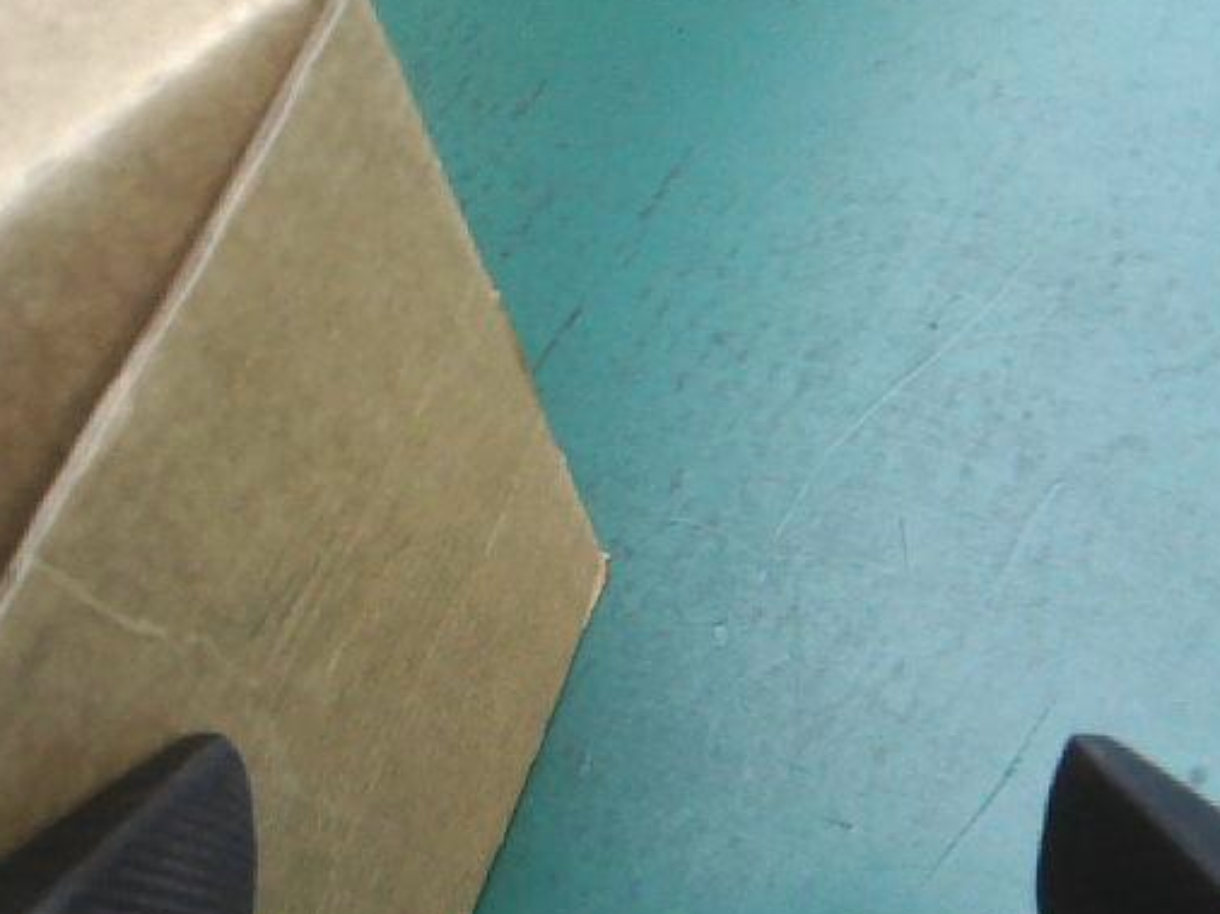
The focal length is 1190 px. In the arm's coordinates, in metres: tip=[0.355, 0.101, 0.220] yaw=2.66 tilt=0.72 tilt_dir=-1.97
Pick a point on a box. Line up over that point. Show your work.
Box: at (210, 464)
Going straight down, the gripper lands at: (677, 883)
Offset right in the image ≈ -0.039 m
Offset up in the image ≈ 0.028 m
Image right, in the arm's axes = (cos(yaw), sin(yaw)) = (cos(2.66), sin(2.66)) = (-0.886, 0.463)
Image up, in the arm's axes = (-sin(yaw), cos(yaw)) = (-0.463, -0.886)
Move = offset right · image right + offset up · image up = -0.039 · (-0.886, 0.463) + 0.028 · (-0.463, -0.886) = (0.022, -0.043) m
New position = tip + move = (0.355, 0.101) + (0.022, -0.043) = (0.377, 0.058) m
Length of the move = √(0.022² + (-0.043)²) = 0.048 m
Lined up before moving (within 0.02 m)? 0.048 ≥ 0.02, so no
